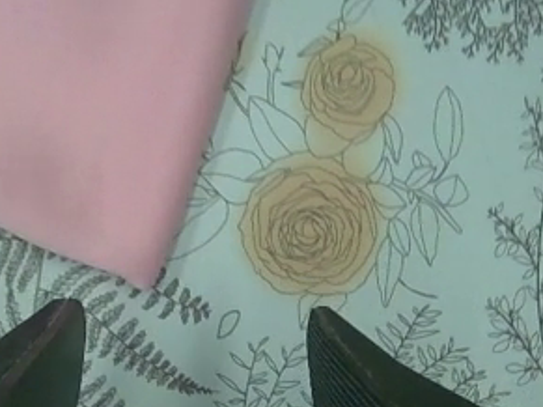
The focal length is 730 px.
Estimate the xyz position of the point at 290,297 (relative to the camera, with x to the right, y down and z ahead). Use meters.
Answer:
(0.005, 0.027, 0.209)

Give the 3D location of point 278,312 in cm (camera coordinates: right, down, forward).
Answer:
(0.2, 3.1, 20.9)

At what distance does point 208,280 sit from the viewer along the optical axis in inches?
8.14

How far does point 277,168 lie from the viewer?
209mm

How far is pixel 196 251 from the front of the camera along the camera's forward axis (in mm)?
206

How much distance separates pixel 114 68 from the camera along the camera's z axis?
20.3 centimetres

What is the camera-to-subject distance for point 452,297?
0.21 m

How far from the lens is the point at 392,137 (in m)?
0.21

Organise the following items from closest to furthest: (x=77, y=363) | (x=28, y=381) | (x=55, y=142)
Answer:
1. (x=28, y=381)
2. (x=77, y=363)
3. (x=55, y=142)

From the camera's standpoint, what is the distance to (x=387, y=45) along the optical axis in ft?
0.70

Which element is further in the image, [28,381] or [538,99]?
[538,99]

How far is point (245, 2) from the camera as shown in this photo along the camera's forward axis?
0.21 m

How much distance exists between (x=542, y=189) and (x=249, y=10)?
0.10m

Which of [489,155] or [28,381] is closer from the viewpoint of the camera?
[28,381]

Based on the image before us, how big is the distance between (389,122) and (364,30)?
0.087 feet

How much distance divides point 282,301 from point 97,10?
0.10 metres

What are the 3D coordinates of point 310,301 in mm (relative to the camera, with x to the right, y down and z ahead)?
(11, 28, 210)

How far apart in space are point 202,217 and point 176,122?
28mm

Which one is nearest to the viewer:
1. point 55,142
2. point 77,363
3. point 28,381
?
point 28,381

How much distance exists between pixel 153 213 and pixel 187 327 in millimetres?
34

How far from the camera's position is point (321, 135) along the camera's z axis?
0.690ft

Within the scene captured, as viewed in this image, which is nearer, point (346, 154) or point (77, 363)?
point (77, 363)
